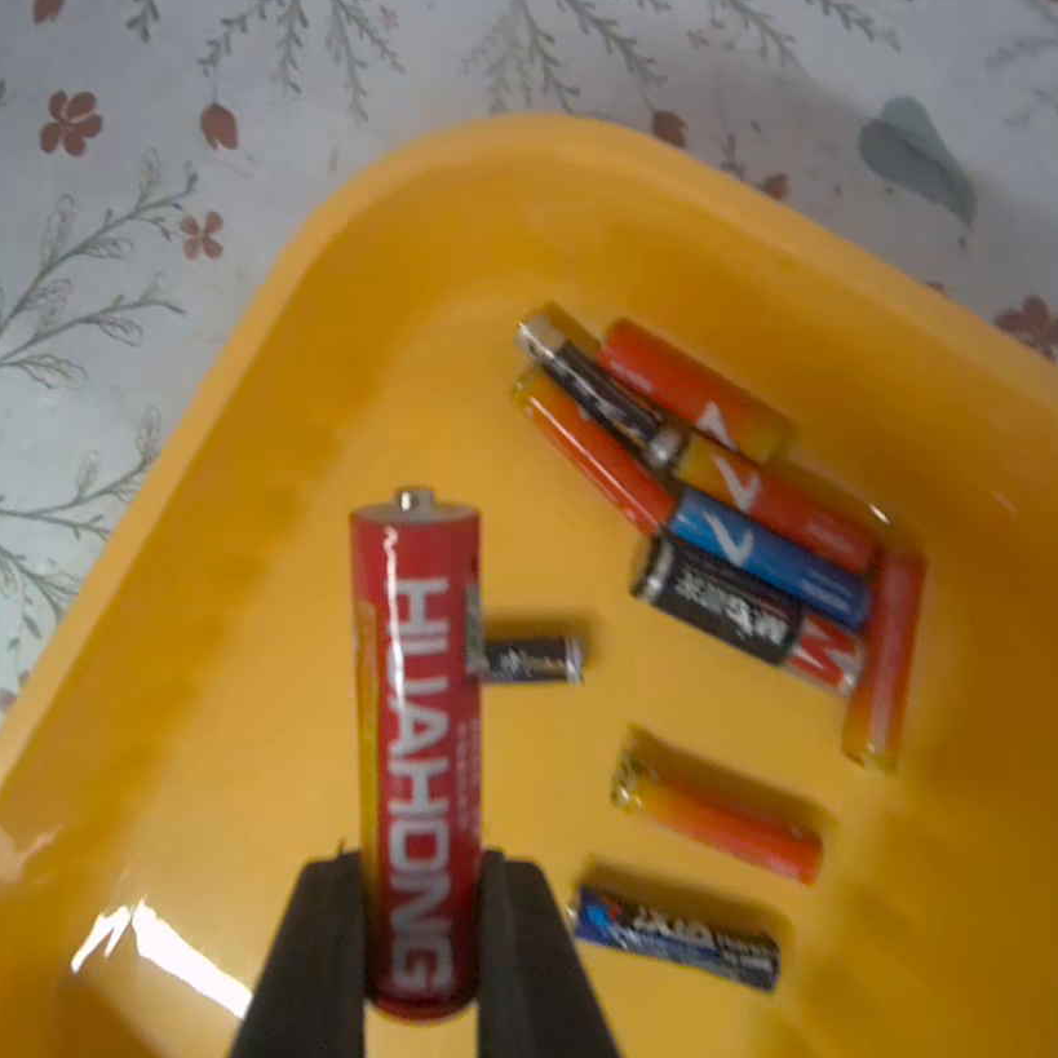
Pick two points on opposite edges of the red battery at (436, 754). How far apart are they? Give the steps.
Physical size ≈ 1.1 cm
Edges: (364, 757), (481, 753)
Size in pixels = sqrt((481 - 364)^2 + (757 - 753)^2) = 117 px
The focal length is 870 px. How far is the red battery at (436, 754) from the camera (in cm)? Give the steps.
Depth = focal length * physical size / size in pixels = 870 * 1.1 / 117 = 8.2 cm
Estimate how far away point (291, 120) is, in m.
0.225
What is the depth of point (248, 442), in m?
0.163
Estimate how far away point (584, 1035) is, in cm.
6.9
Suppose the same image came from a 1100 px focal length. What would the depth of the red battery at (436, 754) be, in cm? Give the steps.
Depth = focal length * physical size / size in pixels = 1100 * 1.1 / 117 = 10.3 cm
